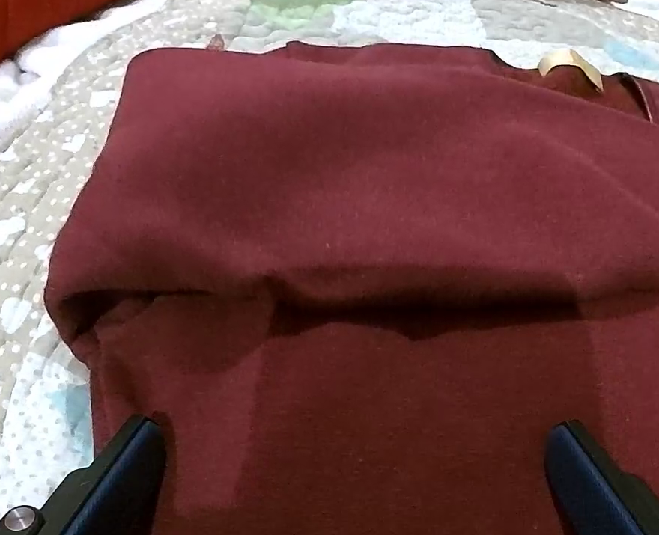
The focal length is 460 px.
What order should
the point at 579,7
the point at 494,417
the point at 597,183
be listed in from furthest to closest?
the point at 579,7 > the point at 597,183 > the point at 494,417

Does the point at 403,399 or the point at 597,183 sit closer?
the point at 403,399

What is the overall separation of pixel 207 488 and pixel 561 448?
0.083 meters

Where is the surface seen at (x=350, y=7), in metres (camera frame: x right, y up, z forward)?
(0.012, 0.182, 0.285)

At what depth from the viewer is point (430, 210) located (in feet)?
0.443

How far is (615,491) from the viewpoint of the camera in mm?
71

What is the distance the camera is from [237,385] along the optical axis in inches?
4.38

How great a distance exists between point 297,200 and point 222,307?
1.49 inches

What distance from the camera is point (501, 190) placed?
0.142m

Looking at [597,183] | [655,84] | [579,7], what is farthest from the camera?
[579,7]

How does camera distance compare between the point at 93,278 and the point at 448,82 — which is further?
the point at 448,82

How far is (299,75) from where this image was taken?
0.538 feet

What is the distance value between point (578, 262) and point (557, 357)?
0.030 meters

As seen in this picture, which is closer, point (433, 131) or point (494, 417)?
point (494, 417)

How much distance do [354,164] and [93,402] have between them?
105mm

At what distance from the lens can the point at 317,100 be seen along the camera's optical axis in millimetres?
151

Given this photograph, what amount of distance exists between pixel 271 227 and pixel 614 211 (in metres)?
0.112

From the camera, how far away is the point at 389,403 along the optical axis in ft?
0.355

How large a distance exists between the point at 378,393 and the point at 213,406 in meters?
0.041

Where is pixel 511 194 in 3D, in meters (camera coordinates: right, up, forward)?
(0.059, 0.025, 0.140)

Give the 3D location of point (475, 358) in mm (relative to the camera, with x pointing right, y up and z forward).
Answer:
(38, -24, 115)

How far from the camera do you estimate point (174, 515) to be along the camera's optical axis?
90mm

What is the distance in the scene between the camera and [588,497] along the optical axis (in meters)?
0.078
